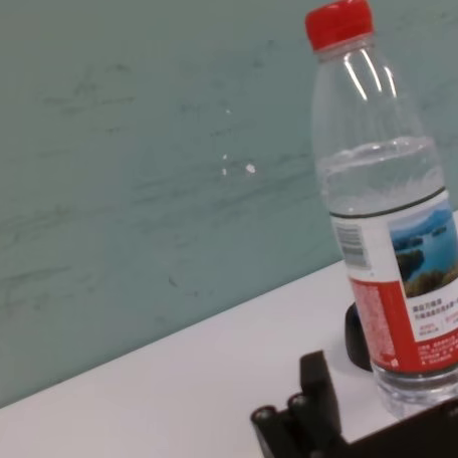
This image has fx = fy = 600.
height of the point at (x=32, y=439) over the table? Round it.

around 0 cm

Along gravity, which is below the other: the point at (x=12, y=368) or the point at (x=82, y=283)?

the point at (x=12, y=368)

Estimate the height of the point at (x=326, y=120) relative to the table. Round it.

around 17 cm

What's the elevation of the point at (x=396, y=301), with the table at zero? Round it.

around 8 cm

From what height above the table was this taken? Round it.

around 20 cm

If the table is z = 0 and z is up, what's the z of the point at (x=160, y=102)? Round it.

around 20 cm

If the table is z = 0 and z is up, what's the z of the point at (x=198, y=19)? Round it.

around 26 cm

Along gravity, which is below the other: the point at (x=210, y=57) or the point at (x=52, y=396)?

the point at (x=52, y=396)

